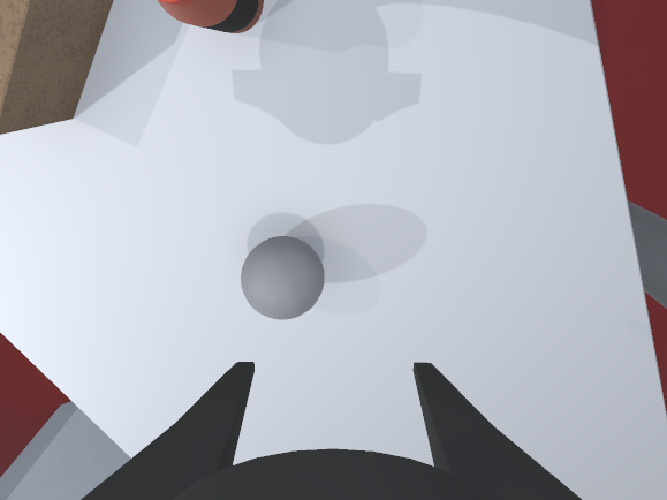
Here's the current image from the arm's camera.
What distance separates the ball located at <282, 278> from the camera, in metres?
roughly 0.278 metres
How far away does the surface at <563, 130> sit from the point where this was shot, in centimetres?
roughly 28.3 centimetres
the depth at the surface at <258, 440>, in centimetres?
roughly 45.1 centimetres
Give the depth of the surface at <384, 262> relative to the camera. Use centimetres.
roughly 33.9 centimetres
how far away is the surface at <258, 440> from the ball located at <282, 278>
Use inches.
roughly 10.6 inches
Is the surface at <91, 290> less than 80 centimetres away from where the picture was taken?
yes
